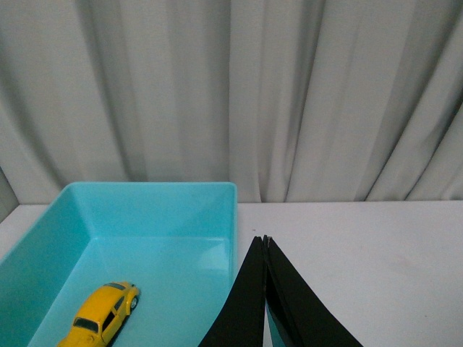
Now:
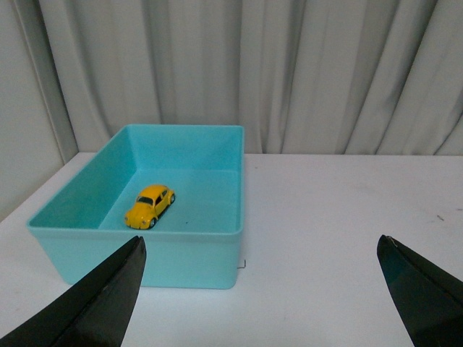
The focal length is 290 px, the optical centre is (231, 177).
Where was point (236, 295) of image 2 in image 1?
hidden
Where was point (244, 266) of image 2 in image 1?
hidden
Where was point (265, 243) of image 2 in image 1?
hidden
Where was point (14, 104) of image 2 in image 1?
out of view
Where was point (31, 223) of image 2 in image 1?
out of view
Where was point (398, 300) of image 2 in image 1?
on the gripper
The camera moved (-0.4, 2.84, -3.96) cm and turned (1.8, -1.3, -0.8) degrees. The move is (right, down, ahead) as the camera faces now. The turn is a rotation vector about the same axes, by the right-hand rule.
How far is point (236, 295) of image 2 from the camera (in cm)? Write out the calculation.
Same point in image 1: hidden, so can't triangulate
Depth ≈ 37.1 cm
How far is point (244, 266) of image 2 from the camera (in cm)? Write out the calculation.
Same point in image 1: hidden, so can't triangulate
Depth ≈ 41.2 cm
